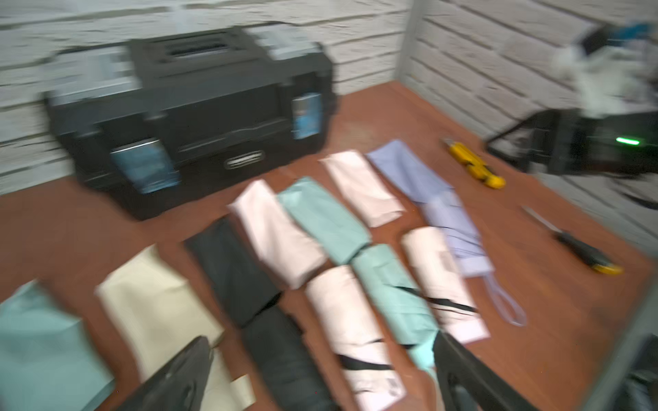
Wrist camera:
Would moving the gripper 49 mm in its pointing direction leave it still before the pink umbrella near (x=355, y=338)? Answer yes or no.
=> Yes.
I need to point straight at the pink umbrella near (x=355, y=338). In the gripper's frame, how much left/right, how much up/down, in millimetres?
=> It's 38 mm to the right and 164 mm down in the gripper's frame.
